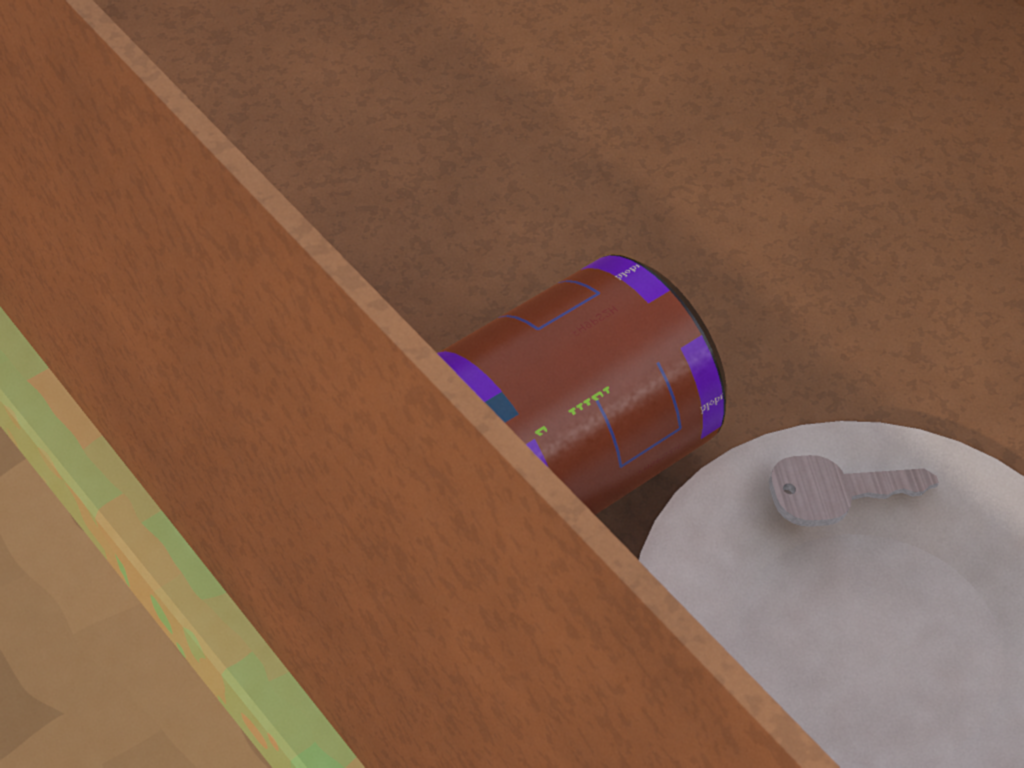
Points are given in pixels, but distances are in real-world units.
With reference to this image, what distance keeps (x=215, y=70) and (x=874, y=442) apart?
11.78 inches

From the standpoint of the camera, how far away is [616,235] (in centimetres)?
63.7

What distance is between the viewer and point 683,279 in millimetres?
624

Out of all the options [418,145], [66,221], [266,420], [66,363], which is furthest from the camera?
[418,145]

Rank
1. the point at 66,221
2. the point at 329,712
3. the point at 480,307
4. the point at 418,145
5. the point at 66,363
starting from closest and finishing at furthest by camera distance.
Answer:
1. the point at 66,221
2. the point at 329,712
3. the point at 66,363
4. the point at 480,307
5. the point at 418,145

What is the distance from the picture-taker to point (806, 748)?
10.68 inches

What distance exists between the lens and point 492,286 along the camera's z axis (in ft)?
2.042

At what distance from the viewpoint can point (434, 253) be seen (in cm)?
63.2

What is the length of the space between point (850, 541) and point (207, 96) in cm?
30.2

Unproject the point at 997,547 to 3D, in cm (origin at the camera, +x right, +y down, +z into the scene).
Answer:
(14.6, 4.9, 54.1)

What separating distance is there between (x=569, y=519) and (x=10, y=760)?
47.84 inches

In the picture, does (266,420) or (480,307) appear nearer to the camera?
(266,420)

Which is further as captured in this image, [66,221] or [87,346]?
[87,346]

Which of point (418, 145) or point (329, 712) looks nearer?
point (329, 712)

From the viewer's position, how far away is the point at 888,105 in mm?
679

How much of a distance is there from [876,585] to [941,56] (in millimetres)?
251

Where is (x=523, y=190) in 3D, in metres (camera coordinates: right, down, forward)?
(0.004, -0.070, 0.652)

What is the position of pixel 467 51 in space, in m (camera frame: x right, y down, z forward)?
(-0.017, -0.129, 0.700)

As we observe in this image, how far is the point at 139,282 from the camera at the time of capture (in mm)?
449

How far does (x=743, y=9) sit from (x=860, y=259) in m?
0.139

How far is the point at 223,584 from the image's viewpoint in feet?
1.791

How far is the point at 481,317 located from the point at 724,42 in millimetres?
170

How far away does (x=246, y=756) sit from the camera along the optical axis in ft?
4.633
